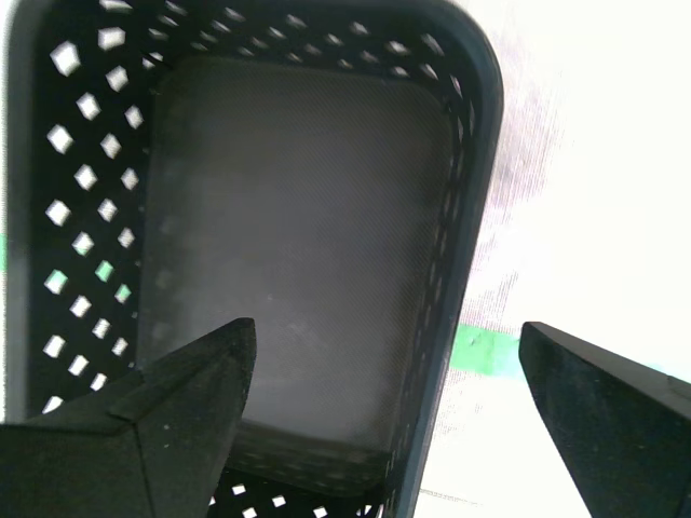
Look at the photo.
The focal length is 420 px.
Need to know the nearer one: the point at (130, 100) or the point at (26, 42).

The point at (26, 42).

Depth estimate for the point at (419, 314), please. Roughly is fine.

16cm.

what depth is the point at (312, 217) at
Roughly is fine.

17cm.

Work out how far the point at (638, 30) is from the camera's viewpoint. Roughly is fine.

14cm.

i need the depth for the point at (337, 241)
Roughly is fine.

17cm.

